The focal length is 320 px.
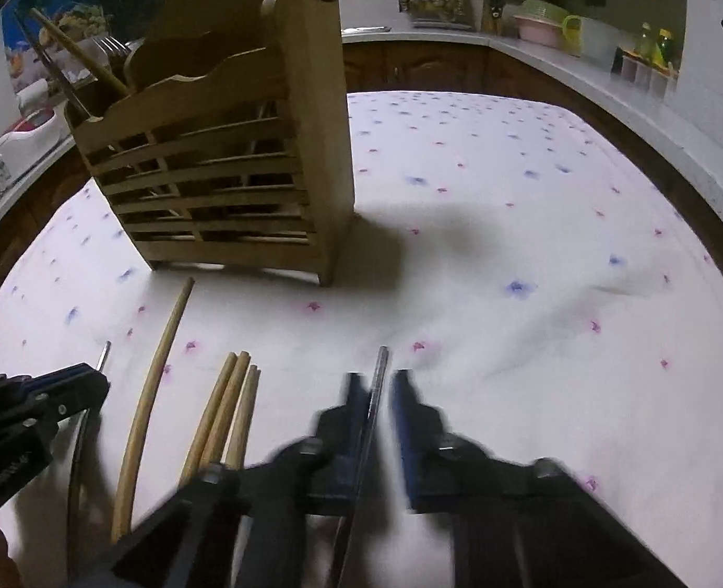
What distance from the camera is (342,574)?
3.09 inches

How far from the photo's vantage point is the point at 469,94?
1.245 feet

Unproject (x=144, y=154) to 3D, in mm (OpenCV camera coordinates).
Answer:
(-104, -66, 117)

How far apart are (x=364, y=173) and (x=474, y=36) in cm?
103.3

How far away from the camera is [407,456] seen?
0.266ft

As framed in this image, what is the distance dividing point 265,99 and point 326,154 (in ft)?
0.145

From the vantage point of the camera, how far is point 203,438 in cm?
11.5

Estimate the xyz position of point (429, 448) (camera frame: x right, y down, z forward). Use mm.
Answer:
(18, 42, 78)

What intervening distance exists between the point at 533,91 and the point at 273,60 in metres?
0.751

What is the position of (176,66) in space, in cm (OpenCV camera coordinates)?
(-8.8, -10.7, 10.3)

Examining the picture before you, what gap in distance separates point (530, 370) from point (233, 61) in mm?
164

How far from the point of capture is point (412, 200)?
204 millimetres

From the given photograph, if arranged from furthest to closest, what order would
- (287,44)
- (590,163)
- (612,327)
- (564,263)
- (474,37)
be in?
(474,37) > (590,163) > (564,263) > (612,327) > (287,44)

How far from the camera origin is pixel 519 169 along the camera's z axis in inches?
8.85

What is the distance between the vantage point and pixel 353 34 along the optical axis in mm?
831

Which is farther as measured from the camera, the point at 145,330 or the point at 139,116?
the point at 145,330

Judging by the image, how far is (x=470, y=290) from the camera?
151mm

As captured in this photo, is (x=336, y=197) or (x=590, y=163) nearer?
(x=336, y=197)

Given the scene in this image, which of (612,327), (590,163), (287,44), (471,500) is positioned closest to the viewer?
(471,500)

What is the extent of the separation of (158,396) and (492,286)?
0.174 meters

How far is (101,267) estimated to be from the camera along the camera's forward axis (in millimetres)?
202

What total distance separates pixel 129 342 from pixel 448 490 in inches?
7.11
